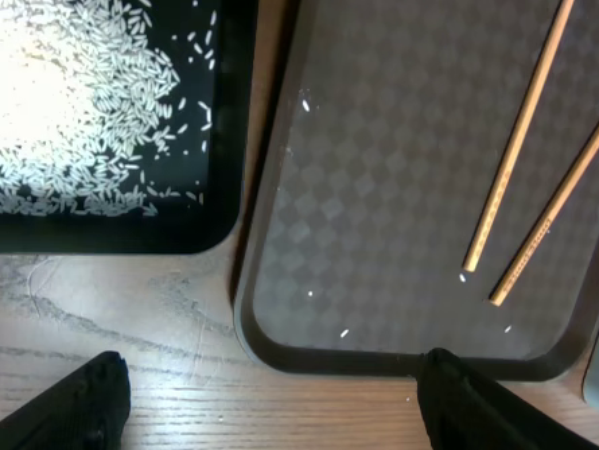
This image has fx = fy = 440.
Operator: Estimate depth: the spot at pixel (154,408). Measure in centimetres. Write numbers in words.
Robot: Twenty-six centimetres
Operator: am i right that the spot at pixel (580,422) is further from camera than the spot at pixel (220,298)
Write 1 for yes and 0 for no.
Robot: 1
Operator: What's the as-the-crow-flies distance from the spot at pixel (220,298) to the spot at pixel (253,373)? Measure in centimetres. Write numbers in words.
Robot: Six centimetres
